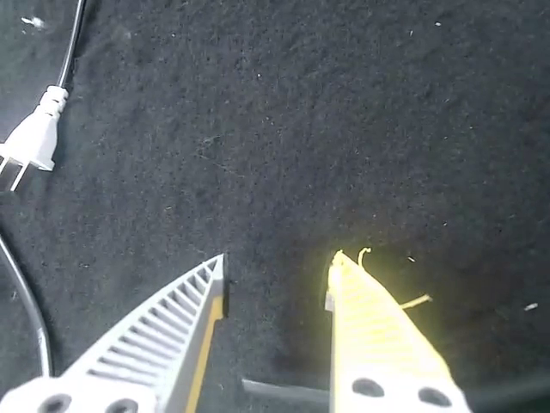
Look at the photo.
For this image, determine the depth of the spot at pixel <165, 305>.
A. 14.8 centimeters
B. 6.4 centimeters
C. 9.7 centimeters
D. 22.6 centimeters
C. 9.7 centimeters

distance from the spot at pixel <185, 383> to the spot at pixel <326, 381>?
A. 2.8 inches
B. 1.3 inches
A. 2.8 inches

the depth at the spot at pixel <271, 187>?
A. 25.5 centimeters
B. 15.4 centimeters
B. 15.4 centimeters

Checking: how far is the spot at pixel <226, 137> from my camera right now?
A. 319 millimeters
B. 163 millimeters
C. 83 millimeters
B. 163 millimeters

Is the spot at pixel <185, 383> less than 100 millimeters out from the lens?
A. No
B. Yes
B. Yes

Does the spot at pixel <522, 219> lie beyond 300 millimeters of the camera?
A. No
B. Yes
A. No

